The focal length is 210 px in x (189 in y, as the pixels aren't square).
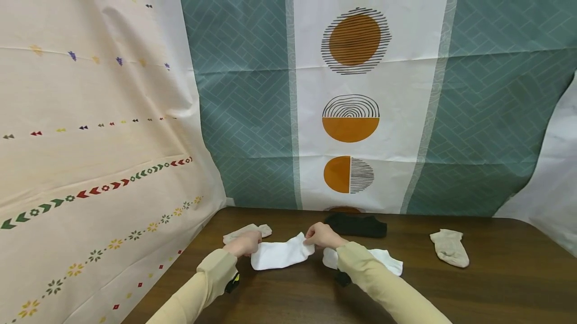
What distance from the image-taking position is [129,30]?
1.483 feet

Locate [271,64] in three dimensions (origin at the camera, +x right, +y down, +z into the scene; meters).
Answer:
(-0.053, -0.282, 0.551)

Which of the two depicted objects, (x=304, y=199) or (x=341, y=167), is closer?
(x=341, y=167)

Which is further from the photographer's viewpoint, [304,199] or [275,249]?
[304,199]

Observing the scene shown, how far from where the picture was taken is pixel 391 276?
337 mm

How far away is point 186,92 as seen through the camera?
572mm

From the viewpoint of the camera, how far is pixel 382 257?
0.522 metres

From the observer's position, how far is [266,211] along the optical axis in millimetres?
791

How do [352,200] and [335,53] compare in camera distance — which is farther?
[352,200]

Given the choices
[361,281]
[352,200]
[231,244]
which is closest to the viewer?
[361,281]

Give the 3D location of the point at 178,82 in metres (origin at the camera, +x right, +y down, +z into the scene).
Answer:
(-0.293, -0.233, 0.555)

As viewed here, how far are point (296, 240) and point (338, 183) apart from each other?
0.762 feet

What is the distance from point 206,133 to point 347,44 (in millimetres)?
467

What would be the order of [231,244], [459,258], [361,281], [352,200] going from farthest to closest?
[352,200], [459,258], [231,244], [361,281]

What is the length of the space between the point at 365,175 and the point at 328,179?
4.39 inches

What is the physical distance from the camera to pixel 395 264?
19.74 inches

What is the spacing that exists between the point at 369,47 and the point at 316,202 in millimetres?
518

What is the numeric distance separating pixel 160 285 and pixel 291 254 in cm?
31.9

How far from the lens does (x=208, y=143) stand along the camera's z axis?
658 millimetres

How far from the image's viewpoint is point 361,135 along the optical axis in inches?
23.32

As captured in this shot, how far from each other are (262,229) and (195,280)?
1.012 ft

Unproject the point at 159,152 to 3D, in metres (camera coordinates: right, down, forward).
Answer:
(-0.356, -0.030, 0.573)

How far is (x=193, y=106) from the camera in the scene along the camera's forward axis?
1.902ft
